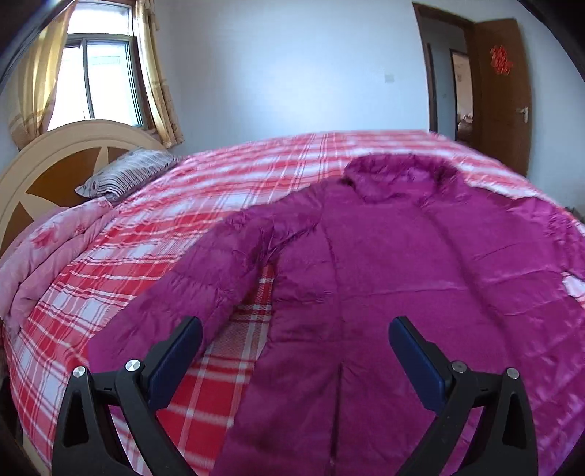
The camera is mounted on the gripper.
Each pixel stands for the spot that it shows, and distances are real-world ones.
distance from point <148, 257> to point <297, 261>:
280 millimeters
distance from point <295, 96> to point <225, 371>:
1920 millimeters
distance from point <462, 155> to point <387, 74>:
1389 millimeters
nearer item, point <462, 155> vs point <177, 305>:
point <177, 305>
